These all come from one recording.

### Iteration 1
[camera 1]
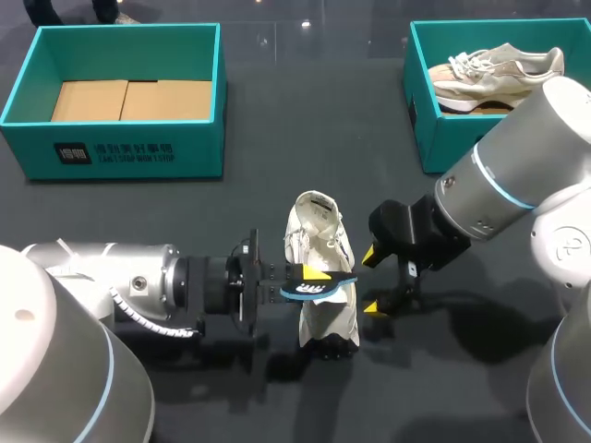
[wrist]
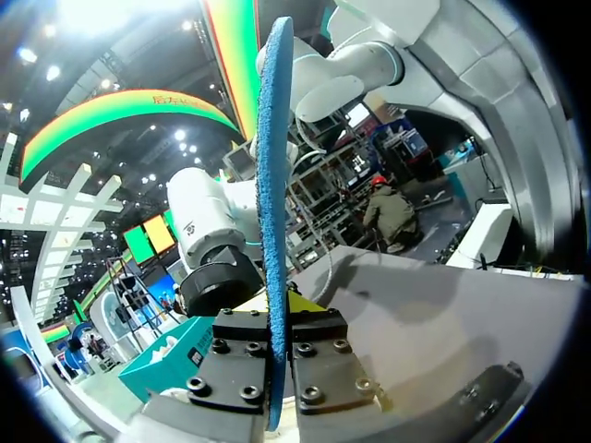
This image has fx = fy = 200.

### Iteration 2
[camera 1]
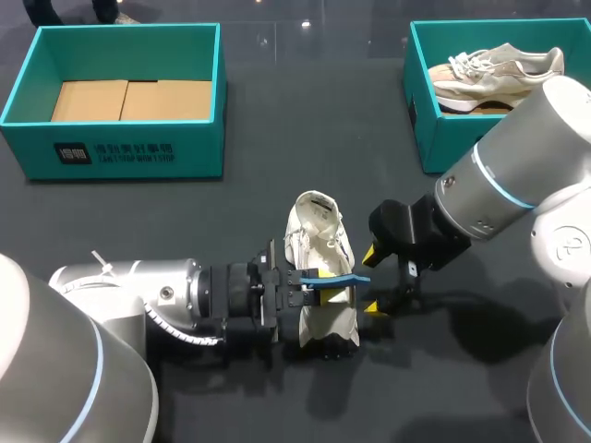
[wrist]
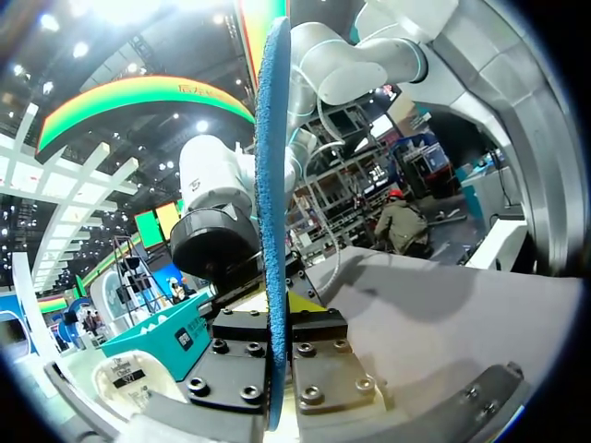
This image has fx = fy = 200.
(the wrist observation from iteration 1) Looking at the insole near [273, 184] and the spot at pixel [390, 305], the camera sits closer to the insole near [273, 184].
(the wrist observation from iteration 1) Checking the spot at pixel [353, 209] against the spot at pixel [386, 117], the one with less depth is the spot at pixel [353, 209].
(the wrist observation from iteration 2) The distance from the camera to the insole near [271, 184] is 0.2 ft.
